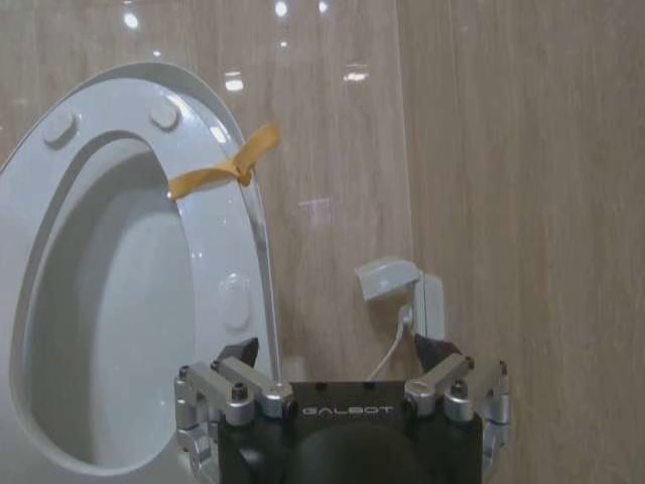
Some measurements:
The estimated depth of pixel <92, 34> from the camera is 707 mm.
Pixel <154, 338> has a depth from the camera of 443 mm.
The depth of pixel <603, 28> is 268 mm.
Pixel <257, 83> has a depth from the camera of 738 mm.
The camera is separated from pixel <9, 36> by 690 mm.
The distance of pixel <603, 28> from pixel <500, 176> is about 166 mm.
